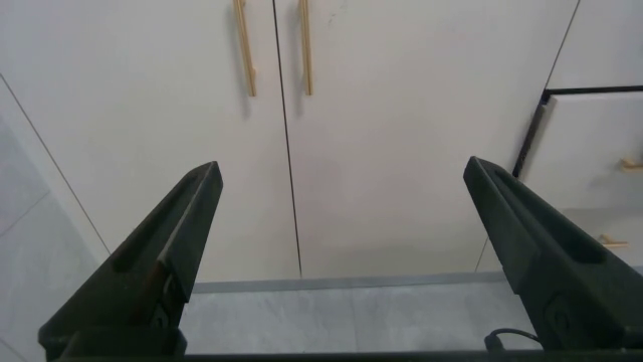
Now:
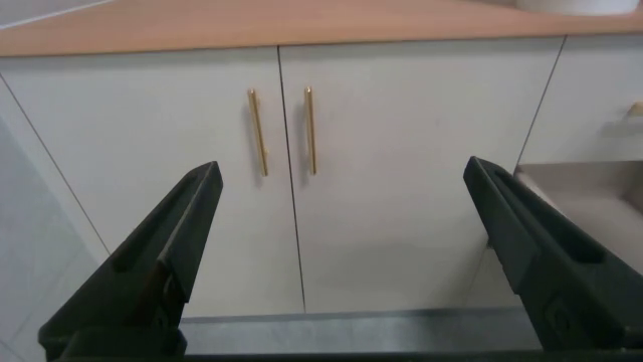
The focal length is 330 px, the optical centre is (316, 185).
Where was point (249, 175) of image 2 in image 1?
[236, 100]
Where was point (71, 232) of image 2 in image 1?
[35, 173]
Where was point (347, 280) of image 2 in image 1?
[347, 237]
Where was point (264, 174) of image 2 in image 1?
[252, 95]
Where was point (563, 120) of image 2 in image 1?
[598, 30]
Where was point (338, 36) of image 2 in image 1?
out of view
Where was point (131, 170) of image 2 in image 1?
[100, 93]
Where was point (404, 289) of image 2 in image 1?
[410, 249]
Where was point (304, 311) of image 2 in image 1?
[301, 276]
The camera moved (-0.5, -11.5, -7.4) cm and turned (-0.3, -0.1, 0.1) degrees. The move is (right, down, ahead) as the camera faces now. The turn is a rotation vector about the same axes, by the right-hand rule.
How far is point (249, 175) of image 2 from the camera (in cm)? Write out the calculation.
Match in image 1: (236, 100)
Lens distortion: small
Without the rotation = (236, 100) rotated by (0.3, 0.1, -0.1) degrees = (236, 98)
Parallax in y = 98 - 175 = -77 px
Pixels from centre = 98 - 185 = -87 px
Depth = (focal length * move down - pixels from centre * move ahead) / parallax = (330 * (-11.5) - (-87) * (-7.4)) / (-77) = (-3795 - 643.8) / (-77) = -4438.8 / (-77) = 57.6 cm
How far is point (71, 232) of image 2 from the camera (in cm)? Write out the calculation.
Match in image 1: (35, 173)
Lens distortion: small
Without the rotation = (35, 173) rotated by (0.3, 0.1, -0.1) degrees = (36, 172)
Parallax in y = 172 - 232 = -60 px
Pixels from centre = 172 - 185 = -13 px
Depth = (focal length * move down - pixels from centre * move ahead) / parallax = (330 * (-11.5) - (-13) * (-7.4)) / (-60) = (-3795 - 96.2) / (-60) = -3891.2 / (-60) = 64.9 cm
